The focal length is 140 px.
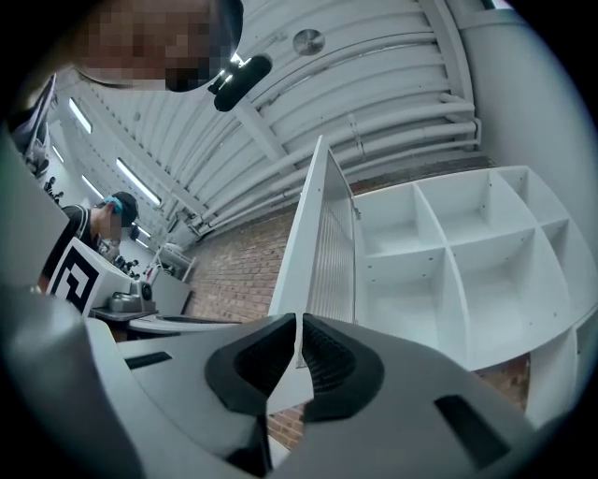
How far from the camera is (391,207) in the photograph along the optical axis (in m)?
0.59

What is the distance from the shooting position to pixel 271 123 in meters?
1.19

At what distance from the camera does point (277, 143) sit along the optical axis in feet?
4.25

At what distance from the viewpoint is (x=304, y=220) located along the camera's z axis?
183 mm

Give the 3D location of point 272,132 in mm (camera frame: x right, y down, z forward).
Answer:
(-288, -1149, 1258)

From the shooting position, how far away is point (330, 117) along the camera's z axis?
3.511 feet

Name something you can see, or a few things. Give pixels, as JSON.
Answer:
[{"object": "white cabinet", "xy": [467, 263]}]

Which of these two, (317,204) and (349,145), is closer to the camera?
(317,204)

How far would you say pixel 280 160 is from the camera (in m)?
1.15

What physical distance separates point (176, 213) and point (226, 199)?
68.52 inches

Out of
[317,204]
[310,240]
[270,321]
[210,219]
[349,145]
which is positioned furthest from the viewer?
[210,219]

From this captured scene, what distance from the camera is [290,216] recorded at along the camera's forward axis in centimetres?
140.3

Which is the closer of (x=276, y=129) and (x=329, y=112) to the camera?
(x=329, y=112)

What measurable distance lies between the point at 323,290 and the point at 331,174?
1.010ft

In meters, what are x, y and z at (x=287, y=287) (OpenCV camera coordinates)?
(-0.013, 0.047, 0.139)

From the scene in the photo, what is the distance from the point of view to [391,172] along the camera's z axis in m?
1.05

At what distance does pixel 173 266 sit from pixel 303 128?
278.6 cm

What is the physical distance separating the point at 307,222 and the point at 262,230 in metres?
1.42
